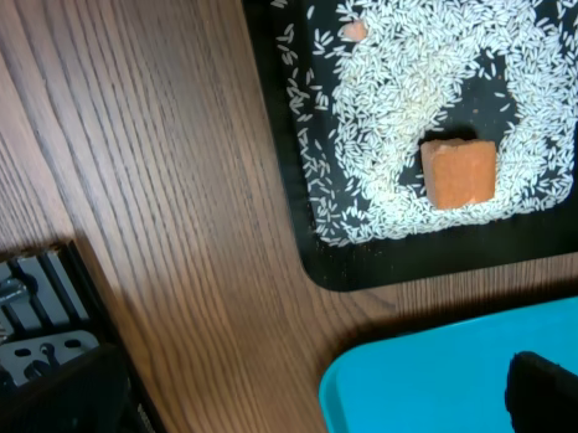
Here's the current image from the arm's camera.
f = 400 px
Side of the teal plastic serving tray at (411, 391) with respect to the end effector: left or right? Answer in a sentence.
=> To grasp the teal plastic serving tray at (411, 391), the jaws have to slide right.
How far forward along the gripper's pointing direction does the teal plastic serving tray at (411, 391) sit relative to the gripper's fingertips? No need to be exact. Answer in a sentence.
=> Ignoring sideways offset, the teal plastic serving tray at (411, 391) is ahead of the fingertips along the gripper's pointing direction by 0.16 meters.
